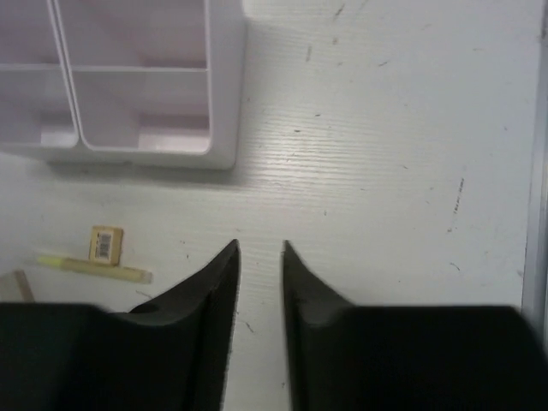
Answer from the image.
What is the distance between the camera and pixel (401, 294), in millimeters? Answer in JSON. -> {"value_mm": 271}
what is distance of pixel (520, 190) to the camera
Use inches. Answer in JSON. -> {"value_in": 10.4}
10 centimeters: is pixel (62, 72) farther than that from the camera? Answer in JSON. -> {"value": true}
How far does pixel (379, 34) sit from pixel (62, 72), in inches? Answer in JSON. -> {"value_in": 9.7}
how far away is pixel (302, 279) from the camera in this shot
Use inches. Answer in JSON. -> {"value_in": 3.9}
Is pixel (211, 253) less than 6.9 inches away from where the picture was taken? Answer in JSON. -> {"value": false}
